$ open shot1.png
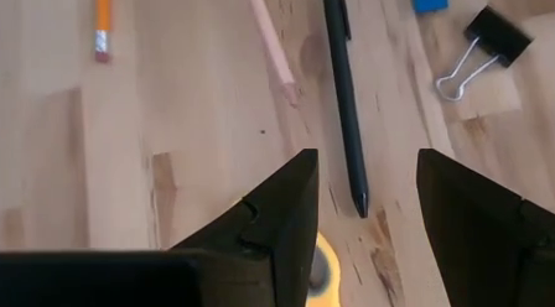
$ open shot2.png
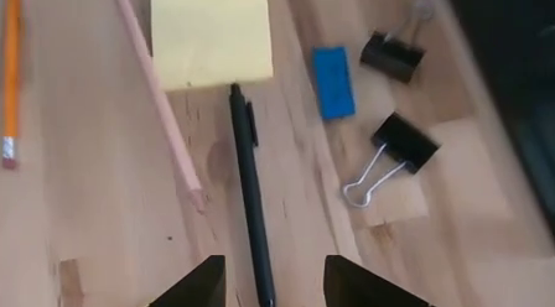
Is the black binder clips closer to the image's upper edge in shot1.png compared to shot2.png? yes
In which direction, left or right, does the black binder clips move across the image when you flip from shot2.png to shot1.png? right
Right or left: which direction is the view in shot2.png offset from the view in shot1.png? right
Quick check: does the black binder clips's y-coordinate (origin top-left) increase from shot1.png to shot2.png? yes
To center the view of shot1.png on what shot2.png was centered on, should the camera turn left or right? right
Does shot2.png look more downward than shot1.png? no
